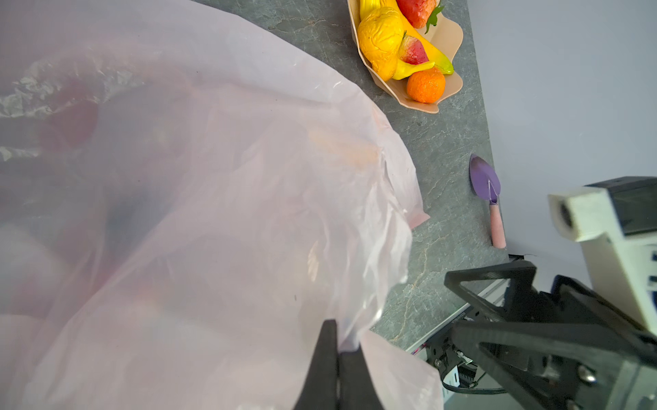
Roughly how far is the surface at 584,33 from the surface at 562,74 in the actual scene in cm? -> 6.8 cm
The surface at 507,199 is further than the surface at 462,392 by how much in cm? -> 17.5 cm
What's the range from the camera to the surface at 62,228 in cm? -> 18.0 cm
please estimate depth for the surface at 584,33
Answer in cm. -> 45.0 cm
I need to know: is the surface at 524,196 over 100 cm from the camera? -> No
